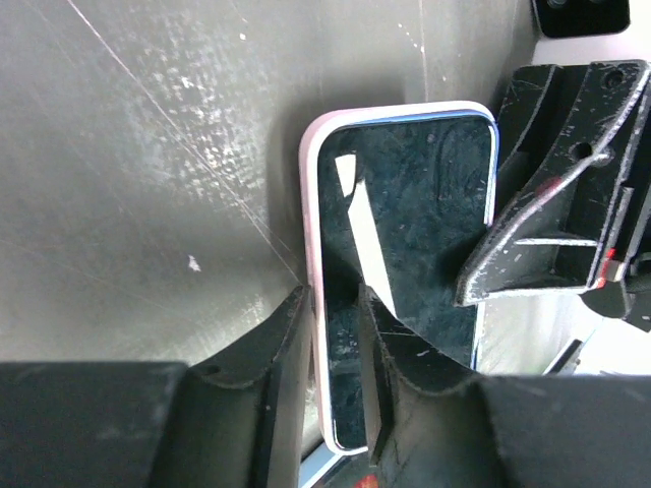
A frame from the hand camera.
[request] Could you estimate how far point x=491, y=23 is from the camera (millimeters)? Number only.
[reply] 183
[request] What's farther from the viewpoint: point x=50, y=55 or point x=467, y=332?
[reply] point x=467, y=332
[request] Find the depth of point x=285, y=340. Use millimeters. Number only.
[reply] 94
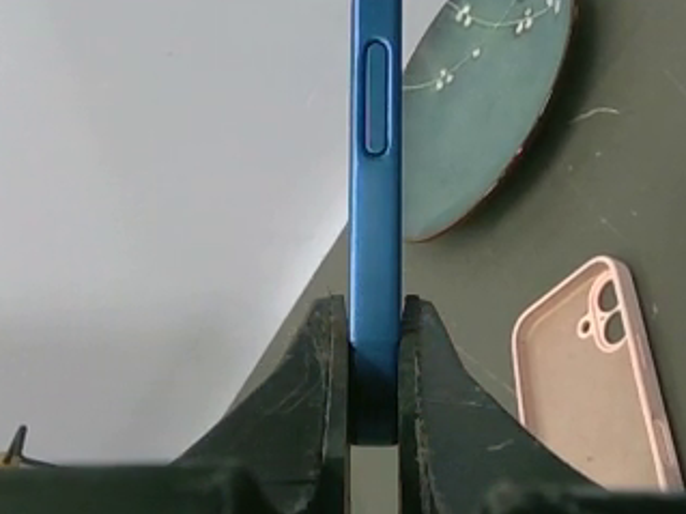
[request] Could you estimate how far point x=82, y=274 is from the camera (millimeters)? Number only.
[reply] 739
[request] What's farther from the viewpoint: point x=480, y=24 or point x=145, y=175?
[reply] point x=145, y=175
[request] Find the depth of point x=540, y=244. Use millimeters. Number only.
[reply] 455
